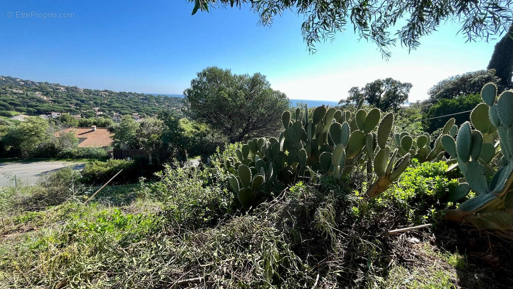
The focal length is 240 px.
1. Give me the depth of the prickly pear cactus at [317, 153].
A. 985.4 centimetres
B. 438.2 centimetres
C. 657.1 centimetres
B
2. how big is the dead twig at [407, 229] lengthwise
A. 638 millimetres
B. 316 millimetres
A
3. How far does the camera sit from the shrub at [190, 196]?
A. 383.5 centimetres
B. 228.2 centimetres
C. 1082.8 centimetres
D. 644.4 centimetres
A
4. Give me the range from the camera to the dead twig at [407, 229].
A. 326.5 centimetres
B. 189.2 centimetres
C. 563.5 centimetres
A
